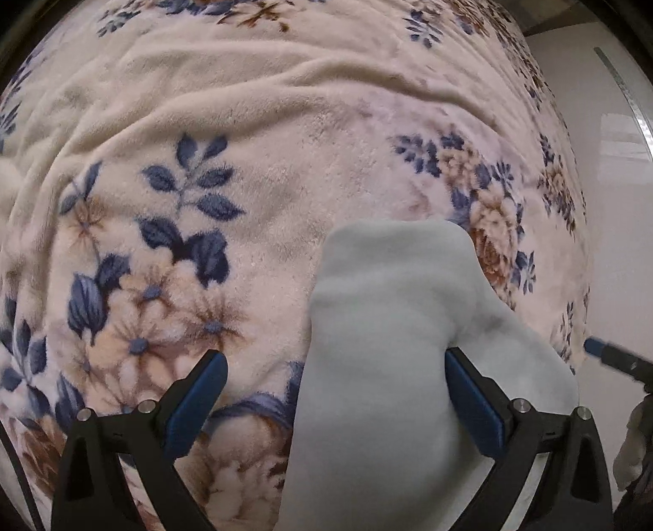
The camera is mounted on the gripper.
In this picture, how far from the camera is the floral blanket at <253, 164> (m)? 0.145 meters
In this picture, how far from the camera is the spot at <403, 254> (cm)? 12.4 centimeters
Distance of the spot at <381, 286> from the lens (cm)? 11.9 centimeters
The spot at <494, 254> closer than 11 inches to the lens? yep
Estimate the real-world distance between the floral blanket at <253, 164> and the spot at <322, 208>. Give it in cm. 5.1 centimeters
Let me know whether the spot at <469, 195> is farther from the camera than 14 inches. nope
